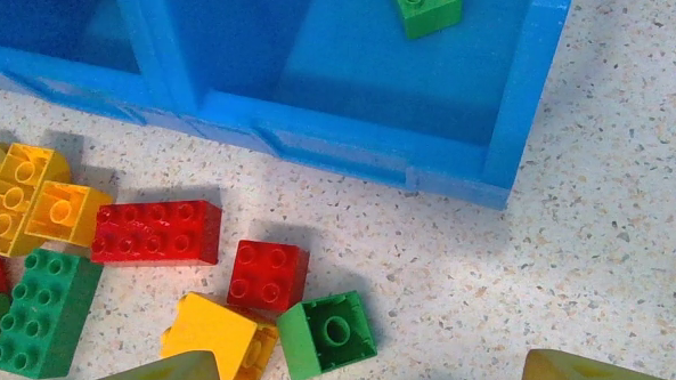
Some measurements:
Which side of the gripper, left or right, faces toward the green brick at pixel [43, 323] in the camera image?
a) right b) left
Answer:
b
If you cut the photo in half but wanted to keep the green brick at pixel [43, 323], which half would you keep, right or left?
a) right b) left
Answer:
b
